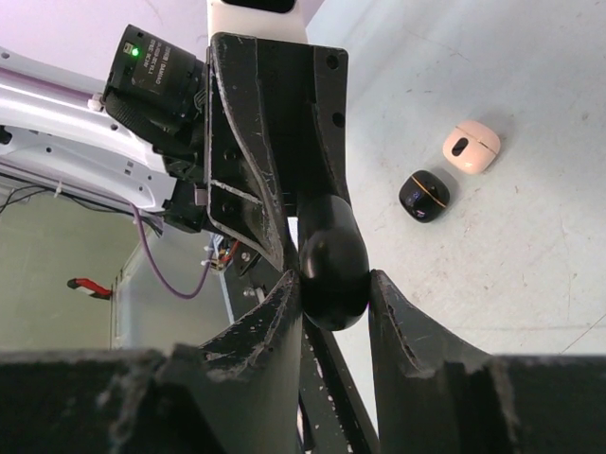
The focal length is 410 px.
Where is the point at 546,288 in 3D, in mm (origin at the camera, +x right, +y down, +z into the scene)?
(187, 47, 296)

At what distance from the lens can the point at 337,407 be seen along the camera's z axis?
16.45 inches

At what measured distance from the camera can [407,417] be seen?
0.059m

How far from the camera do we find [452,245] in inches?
14.64

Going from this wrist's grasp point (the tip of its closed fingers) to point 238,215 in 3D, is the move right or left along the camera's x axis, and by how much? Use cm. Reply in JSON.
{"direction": "left", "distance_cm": 4.8}

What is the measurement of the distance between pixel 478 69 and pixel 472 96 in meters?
0.032

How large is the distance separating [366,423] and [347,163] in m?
0.307

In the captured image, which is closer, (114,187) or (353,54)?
(114,187)

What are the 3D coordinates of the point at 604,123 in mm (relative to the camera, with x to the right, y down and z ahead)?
(237, -82, 298)

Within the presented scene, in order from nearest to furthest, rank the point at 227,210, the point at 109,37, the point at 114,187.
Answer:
the point at 227,210 < the point at 114,187 < the point at 109,37

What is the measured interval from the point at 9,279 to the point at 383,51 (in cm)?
206.4

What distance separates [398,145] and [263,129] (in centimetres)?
29.9

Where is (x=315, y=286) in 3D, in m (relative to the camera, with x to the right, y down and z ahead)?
(0.004, 0.019, 0.132)

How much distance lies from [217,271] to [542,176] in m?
0.521

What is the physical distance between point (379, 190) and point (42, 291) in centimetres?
200.4

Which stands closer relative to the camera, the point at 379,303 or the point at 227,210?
the point at 379,303

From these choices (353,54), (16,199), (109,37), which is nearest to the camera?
(353,54)

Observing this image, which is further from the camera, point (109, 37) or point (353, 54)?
point (109, 37)

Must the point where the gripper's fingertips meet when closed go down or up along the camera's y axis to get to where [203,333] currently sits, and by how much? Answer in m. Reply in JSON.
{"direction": "down", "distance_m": 0.155}

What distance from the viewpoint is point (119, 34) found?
742 mm

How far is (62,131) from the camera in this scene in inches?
14.64

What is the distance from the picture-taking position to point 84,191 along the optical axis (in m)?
0.784

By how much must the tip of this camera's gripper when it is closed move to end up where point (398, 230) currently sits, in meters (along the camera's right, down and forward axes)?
(0.090, -0.015, 0.280)

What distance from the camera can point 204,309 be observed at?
2.286 feet

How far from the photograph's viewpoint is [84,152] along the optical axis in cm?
50.2

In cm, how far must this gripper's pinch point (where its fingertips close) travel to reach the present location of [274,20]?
15.6

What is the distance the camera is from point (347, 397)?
416mm
